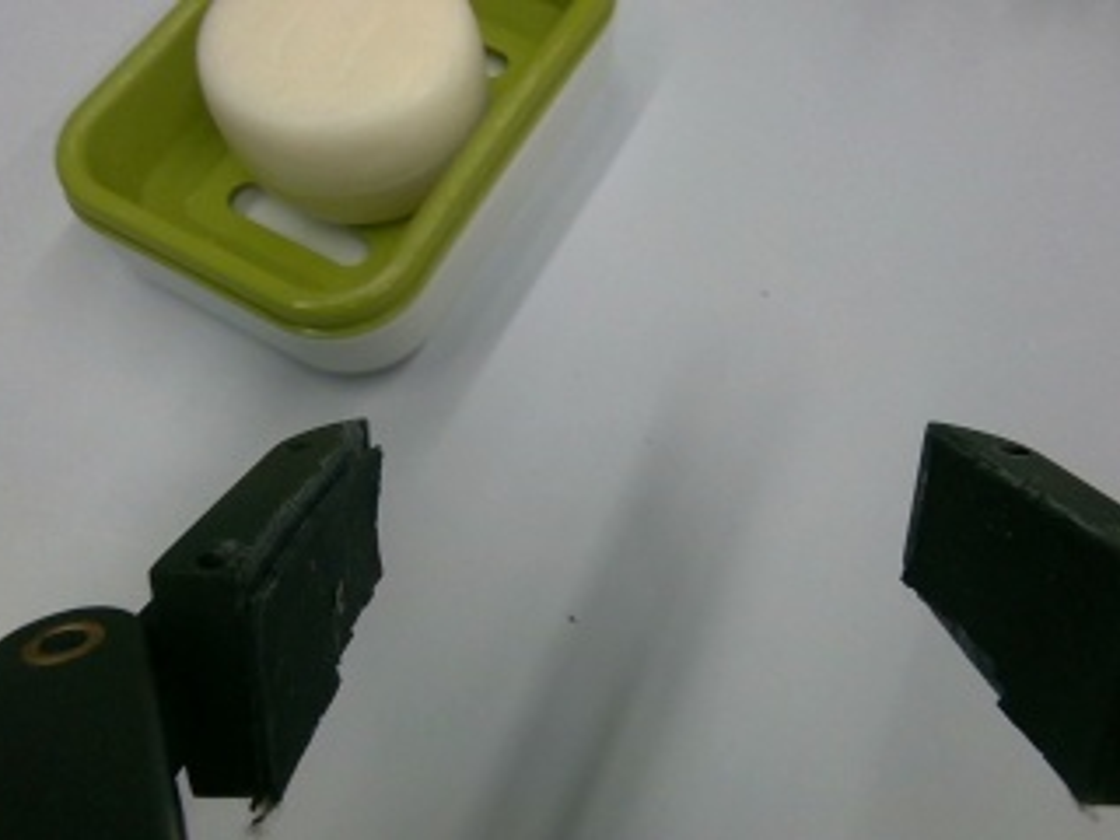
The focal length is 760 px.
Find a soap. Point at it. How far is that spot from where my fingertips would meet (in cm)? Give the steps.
Where the fingertips would meet: at (646, 463), depth ≈ 11.2 cm
Soap: at (341, 82), depth ≈ 16.4 cm
Ahead = object depth − fingertip depth = 16.4 − 11.2 = 5.2 cm
Right of the fingertips ≈ -6.1 cm
Down from the fingertips ≈ -8.0 cm
Straight-line distance = √(ahead² + right² + down²) = √(5.2² + (-6.1)² + (-8.0)²) = 11.3 cm
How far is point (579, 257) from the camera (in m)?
0.20
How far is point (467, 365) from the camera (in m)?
0.19
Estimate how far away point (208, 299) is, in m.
0.17
